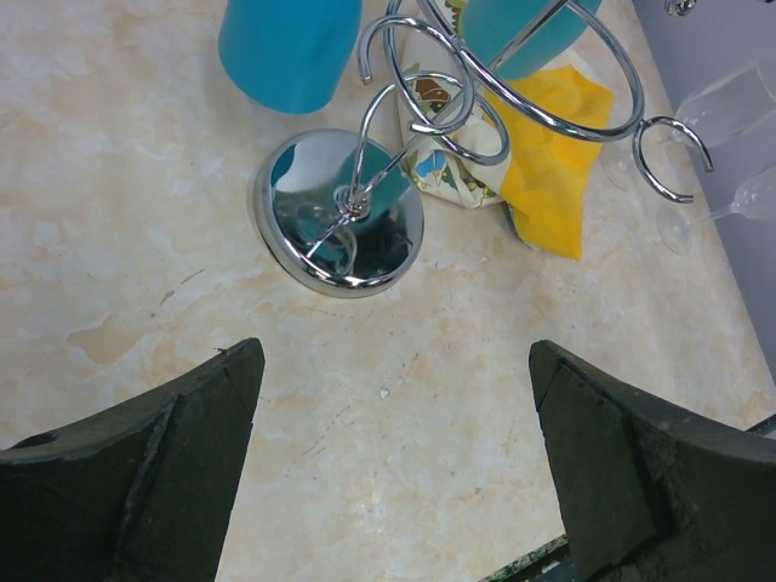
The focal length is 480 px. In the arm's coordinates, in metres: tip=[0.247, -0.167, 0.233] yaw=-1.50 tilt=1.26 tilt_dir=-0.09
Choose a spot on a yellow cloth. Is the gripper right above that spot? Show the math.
Yellow cloth: at (546, 182)
Where the gripper would land: (263, 414)
Gap right in the picture ~ 0.235 m
Gap up in the picture ~ 0.224 m
Picture right, in the arm's axes = (cos(yaw), sin(yaw)) = (cos(-1.50), sin(-1.50)) = (0.071, -0.997)
Picture up, in the arm's axes = (-sin(yaw), cos(yaw)) = (0.997, 0.071)
Move = gap right * picture right + gap up * picture up = 0.235 * (0.071, -0.997) + 0.224 * (0.997, 0.071) = (0.240, -0.218) m
Goal = tip + move = (0.247, -0.167) + (0.240, -0.218) = (0.487, -0.385) m
Distance to move = sqrt(0.240**2 + (-0.218)**2) = 0.324 m
Lined up (within 0.02 m)? 0.324 >= 0.02, so no
